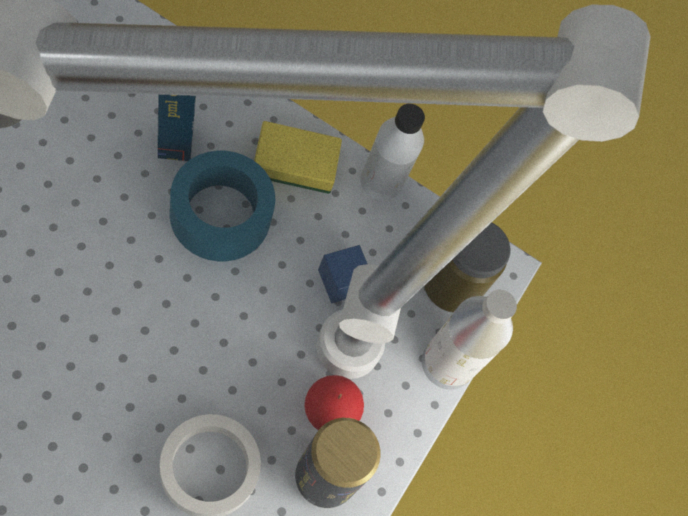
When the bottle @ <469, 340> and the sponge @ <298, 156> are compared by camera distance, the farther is the sponge.
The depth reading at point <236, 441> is 102.7 centimetres.
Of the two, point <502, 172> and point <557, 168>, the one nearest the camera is point <502, 172>.
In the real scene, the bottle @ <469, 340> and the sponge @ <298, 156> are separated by 31.6 centimetres, point to point.
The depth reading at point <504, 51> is 57.5 centimetres.
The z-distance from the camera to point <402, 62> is 57.7 centimetres.
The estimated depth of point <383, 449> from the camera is 106.0 centimetres.
